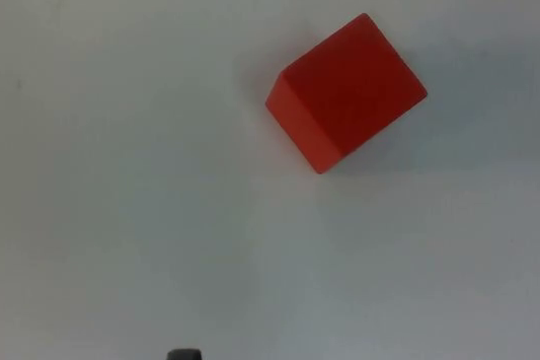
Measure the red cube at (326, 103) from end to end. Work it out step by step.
Physical size ≈ 6.5 cm
Edges: (287, 133), (396, 52)
Apparent size = √((396 − 287)² + (133 − 52)²) = 136 px
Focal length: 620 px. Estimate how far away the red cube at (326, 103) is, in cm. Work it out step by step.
Depth = focal length × physical size / apparent size = 620 × 6.5 / 136 = 29.6 cm
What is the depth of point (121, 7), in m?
0.330
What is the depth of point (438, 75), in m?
0.337
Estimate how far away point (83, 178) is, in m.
0.316
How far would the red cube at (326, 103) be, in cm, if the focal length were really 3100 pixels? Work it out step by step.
Depth = focal length × physical size / apparent size = 3100 × 6.5 / 136 = 148.2 cm
